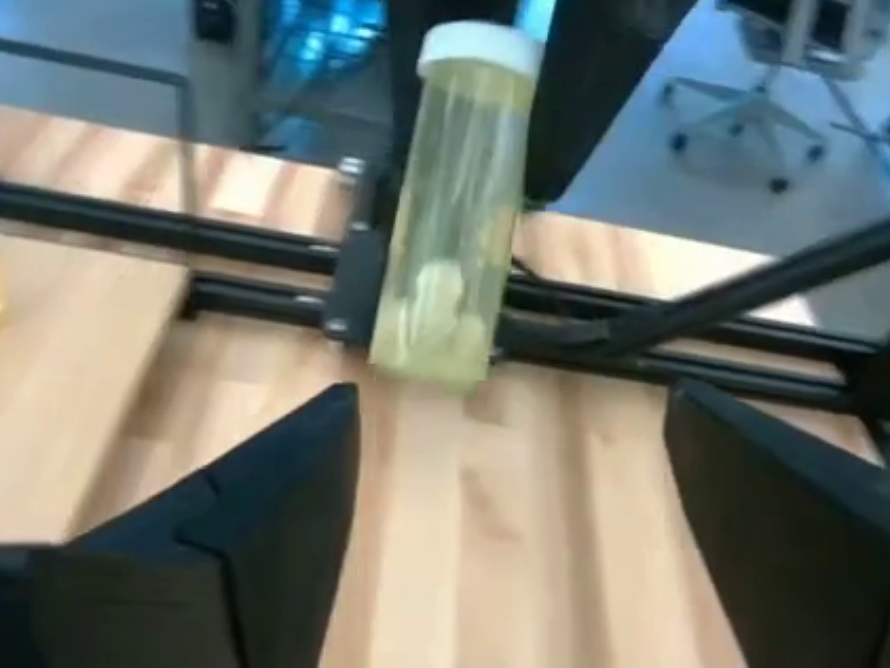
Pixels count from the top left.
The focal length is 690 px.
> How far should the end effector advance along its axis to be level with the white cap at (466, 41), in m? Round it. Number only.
0.03
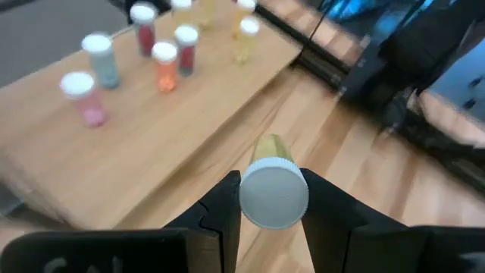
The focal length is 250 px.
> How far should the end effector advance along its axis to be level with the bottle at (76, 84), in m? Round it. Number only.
0.13
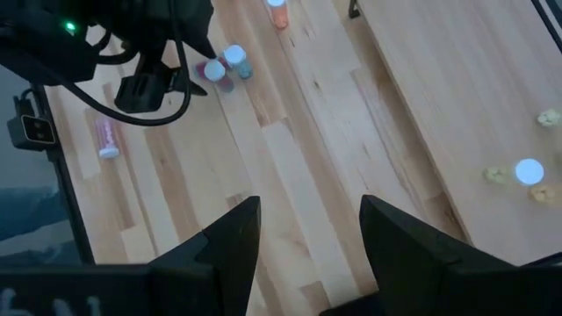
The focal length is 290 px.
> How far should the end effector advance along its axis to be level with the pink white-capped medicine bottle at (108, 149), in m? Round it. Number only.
0.31
